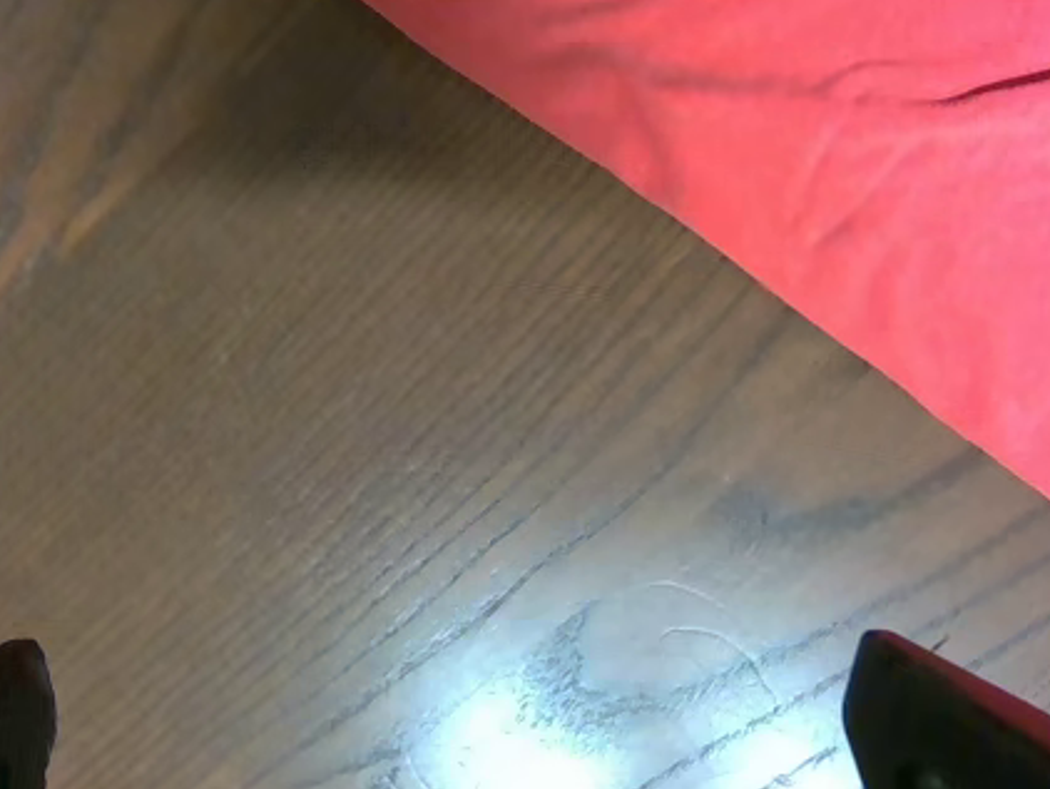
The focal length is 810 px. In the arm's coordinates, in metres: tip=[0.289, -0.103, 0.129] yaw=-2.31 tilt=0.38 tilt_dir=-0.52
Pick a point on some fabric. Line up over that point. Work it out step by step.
Fabric: at (939, 135)
Spot straight below the gripper: (487, 500)
Gap right in the picture: about 0.119 m
Gap up in the picture: about 0.099 m
Picture right, in the arm's axes = (cos(yaw), sin(yaw)) = (cos(-2.31), sin(-2.31)) = (-0.674, -0.739)
Picture up, in the arm's axes = (-sin(yaw), cos(yaw)) = (0.739, -0.674)
Move = gap right * picture right + gap up * picture up = 0.119 * (-0.674, -0.739) + 0.099 * (0.739, -0.674) = (-0.007, -0.155) m
Target = tip + move = (0.289, -0.103) + (-0.007, -0.155) = (0.282, -0.258) m
Length of the move = sqrt((-0.007)^2 + (-0.155)^2) = 0.155 m
Lined up already (within 0.02 m)? 0.155 >= 0.02, so no
